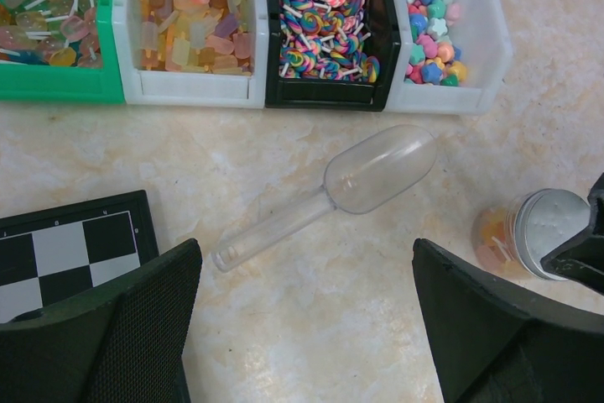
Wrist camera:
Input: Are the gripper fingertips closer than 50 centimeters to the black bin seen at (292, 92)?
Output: yes
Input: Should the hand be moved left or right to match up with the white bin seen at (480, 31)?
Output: I'm going with right.
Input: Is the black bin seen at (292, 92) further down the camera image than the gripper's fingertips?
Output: No.
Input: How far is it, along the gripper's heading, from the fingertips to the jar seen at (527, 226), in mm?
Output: Something like 107 millimeters.
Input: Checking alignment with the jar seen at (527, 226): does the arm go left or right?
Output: Right!
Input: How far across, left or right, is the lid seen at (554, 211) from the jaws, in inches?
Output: From here, 8.8 inches to the right.
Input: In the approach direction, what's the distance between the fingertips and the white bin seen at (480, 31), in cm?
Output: I'd say 30.7 centimeters.
